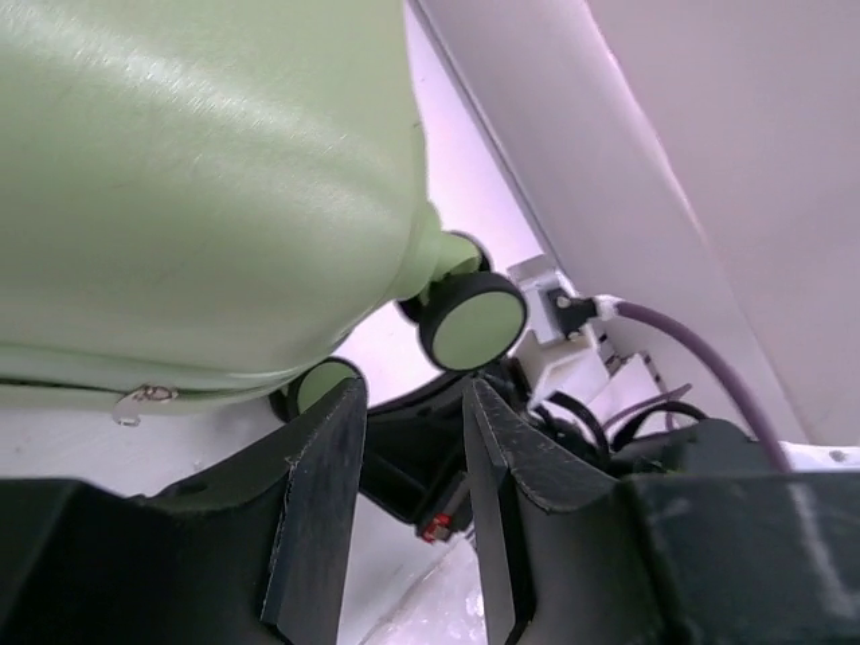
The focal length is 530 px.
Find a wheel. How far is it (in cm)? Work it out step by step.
Pixel: (473, 316)
Endpoints: (419, 322), (524, 322)
Span in pixels = 524 - 419 = 105 px
Actual span ~ 5.3 cm
Distance = focal length * actual span / span in pixels = 530 * 5.3 / 105 = 26.8 cm
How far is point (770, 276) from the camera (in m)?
0.627
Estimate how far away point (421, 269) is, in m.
0.233
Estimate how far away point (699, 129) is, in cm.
61.1
